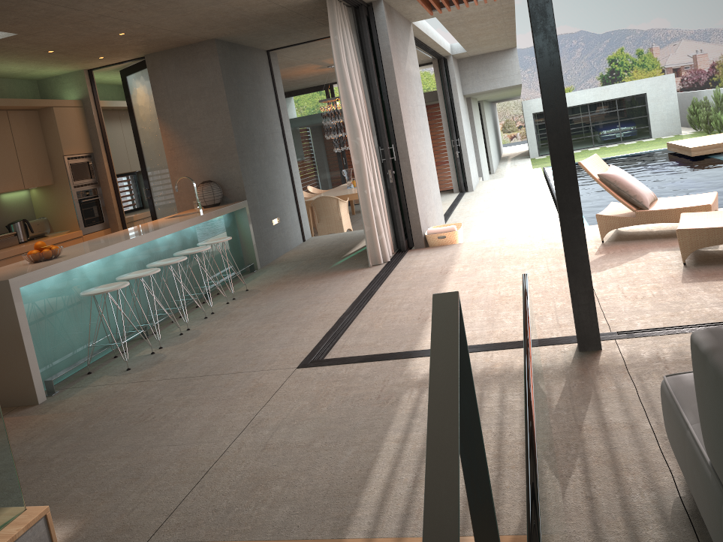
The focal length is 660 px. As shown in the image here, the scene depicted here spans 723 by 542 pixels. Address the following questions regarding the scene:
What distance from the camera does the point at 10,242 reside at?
774 centimetres

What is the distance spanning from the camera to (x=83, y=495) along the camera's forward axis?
3.22 m

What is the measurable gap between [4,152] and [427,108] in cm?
1431

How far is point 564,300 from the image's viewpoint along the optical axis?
4.93m

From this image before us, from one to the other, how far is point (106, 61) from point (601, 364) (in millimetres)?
7249

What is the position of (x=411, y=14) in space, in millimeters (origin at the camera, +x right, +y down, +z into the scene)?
(692, -3514, 8850)

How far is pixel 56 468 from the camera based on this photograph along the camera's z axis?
141 inches

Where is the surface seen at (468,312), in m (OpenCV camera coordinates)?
(0.81, 0.31, 5.07)

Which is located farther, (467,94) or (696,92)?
(696,92)

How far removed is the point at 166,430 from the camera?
12.5 feet

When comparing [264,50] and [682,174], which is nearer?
[264,50]

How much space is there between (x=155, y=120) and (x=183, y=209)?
1.30 m

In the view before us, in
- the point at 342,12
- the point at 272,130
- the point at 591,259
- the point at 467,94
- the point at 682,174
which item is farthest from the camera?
the point at 467,94

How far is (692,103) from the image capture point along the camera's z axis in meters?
28.7

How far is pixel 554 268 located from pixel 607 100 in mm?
27691

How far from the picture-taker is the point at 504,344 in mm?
4192

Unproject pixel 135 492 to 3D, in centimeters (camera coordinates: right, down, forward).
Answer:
(-104, 102, 316)

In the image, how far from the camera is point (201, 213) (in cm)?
748

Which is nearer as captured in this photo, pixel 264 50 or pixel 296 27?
pixel 296 27

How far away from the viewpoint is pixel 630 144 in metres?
29.4

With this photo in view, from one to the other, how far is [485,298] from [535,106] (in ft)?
92.1

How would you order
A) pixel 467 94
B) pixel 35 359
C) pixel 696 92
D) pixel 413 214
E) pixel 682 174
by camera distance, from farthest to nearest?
pixel 696 92 > pixel 467 94 > pixel 682 174 > pixel 413 214 > pixel 35 359

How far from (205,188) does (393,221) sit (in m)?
2.36
